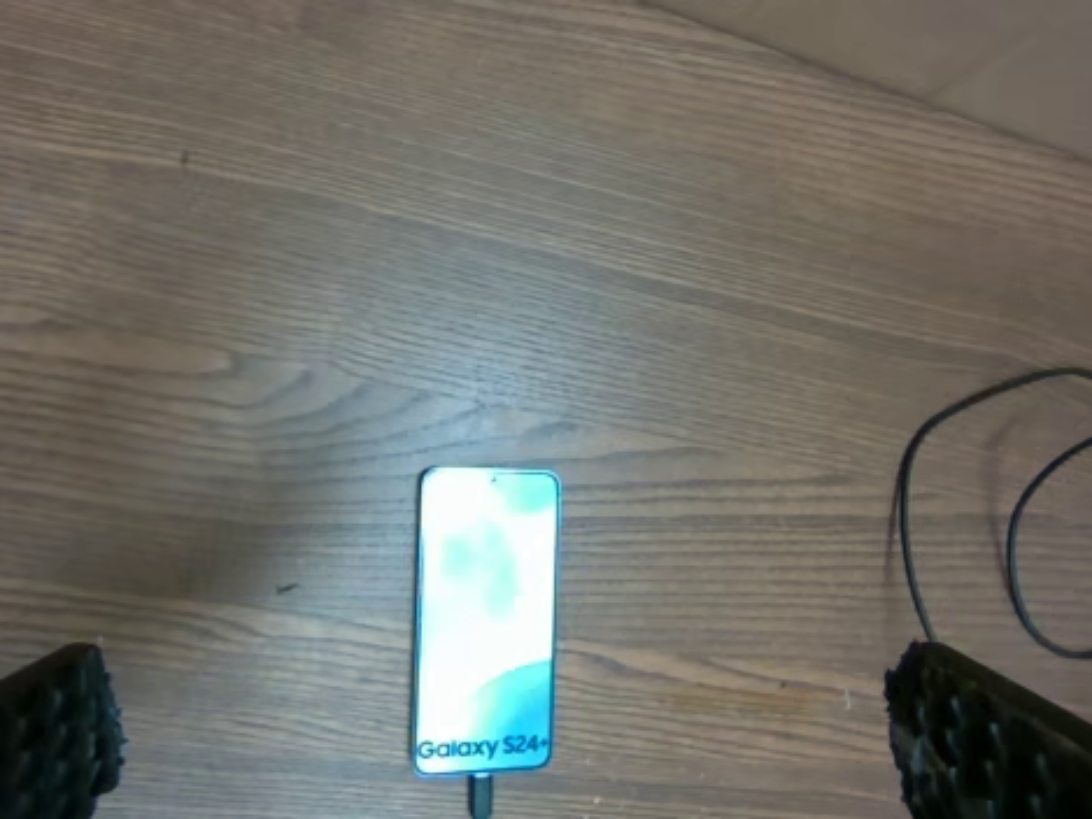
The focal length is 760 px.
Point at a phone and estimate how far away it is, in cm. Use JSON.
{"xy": [490, 508], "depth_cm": 39.6}
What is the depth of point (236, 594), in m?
0.370
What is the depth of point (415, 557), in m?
0.393
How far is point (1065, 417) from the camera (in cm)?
51.7
